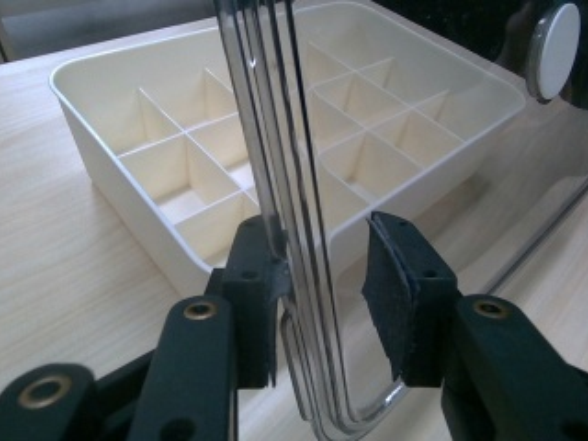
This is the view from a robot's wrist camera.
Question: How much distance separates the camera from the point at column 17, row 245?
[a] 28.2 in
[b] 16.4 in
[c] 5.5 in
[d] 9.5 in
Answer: [d]

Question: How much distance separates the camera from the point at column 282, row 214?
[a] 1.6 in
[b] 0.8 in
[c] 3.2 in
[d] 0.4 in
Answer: [c]

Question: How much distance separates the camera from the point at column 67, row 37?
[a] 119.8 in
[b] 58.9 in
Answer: [b]

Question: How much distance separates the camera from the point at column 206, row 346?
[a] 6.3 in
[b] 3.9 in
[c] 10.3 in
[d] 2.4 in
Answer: [d]

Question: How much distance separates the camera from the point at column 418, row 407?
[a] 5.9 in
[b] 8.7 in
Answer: [b]

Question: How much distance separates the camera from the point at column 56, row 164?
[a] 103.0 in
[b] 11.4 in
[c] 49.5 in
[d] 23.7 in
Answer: [b]

